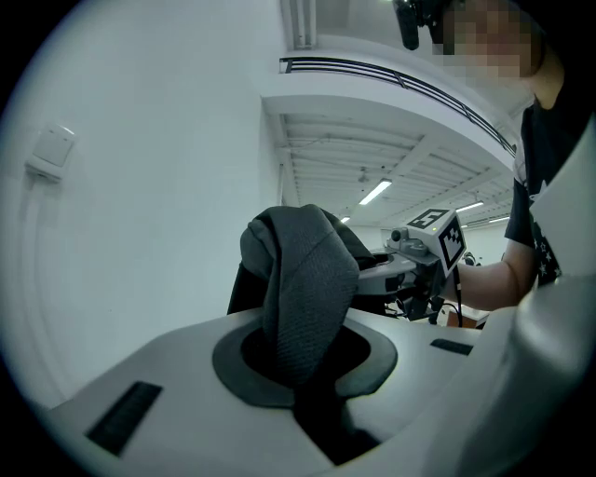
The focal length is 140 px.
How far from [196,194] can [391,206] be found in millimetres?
5057

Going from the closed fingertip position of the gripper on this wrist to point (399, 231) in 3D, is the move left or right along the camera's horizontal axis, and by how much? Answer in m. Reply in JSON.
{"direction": "right", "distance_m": 0.145}

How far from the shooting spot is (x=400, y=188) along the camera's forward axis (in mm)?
2885

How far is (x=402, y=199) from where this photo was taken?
3.504 meters

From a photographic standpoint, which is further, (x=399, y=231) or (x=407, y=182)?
(x=407, y=182)

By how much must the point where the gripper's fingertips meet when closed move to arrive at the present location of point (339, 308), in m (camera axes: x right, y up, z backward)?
(0.013, 0.016, 0.043)

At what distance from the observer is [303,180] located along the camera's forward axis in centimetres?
304.9

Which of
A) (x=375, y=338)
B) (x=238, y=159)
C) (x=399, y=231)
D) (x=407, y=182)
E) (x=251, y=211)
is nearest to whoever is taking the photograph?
(x=375, y=338)

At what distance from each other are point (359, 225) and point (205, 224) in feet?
18.007

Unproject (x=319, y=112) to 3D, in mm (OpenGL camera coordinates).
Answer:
(201, 1214, -1089)

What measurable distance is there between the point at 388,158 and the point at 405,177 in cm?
82.4

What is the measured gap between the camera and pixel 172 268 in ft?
1.146

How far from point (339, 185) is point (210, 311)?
3.341m

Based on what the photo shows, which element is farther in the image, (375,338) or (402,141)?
(402,141)

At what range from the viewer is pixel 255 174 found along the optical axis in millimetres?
1074

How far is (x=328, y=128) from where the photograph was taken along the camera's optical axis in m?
1.532

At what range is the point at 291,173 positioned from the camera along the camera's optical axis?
2.698 m

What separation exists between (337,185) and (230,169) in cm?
294.6

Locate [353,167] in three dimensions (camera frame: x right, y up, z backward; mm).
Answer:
(1008, 1305, -2361)

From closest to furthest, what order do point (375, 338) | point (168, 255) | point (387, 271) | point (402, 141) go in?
point (375, 338), point (387, 271), point (168, 255), point (402, 141)

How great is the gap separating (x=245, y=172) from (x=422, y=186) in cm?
378.3

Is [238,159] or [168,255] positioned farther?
[238,159]

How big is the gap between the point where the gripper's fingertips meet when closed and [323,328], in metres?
0.045

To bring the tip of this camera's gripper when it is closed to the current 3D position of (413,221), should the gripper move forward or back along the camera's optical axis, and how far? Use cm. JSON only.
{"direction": "forward", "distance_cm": 8.0}

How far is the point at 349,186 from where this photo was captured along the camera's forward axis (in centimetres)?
314.8

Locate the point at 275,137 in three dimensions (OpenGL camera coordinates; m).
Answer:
(-0.294, 1.229, -1.503)

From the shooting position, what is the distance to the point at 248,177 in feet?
3.046
